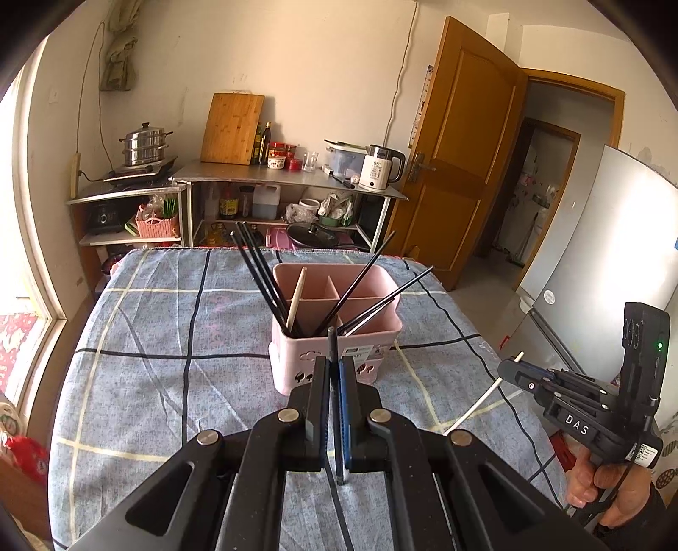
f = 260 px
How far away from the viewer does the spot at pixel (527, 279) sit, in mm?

2337 mm

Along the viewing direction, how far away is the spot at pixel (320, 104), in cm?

126 cm

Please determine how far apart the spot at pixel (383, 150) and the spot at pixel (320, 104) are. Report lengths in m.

0.56 m

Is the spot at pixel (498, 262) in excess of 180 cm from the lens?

yep

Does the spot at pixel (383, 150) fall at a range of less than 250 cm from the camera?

yep

